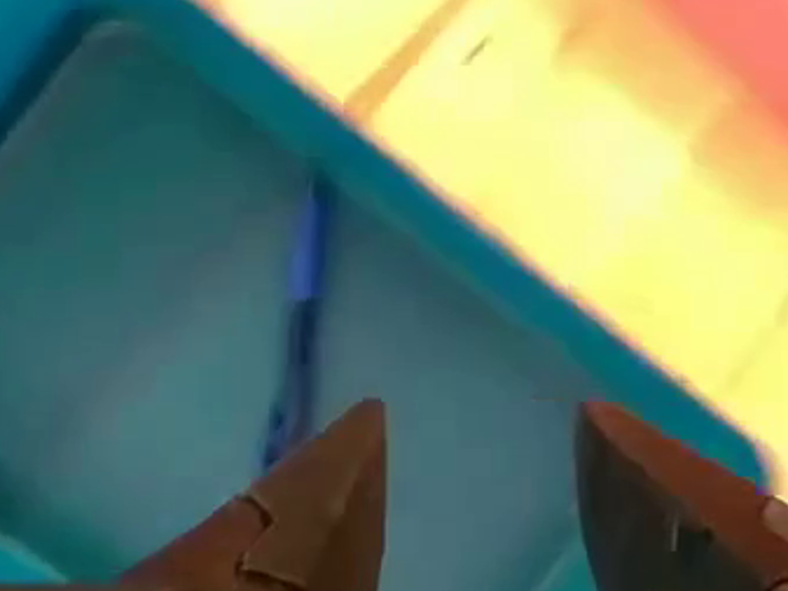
Which way must you shift to be aligned with the blue pen: left or right? left
Is the blue pen beyond where the jaws end up after a 30 cm advance along their pointing direction? (Y/N) N
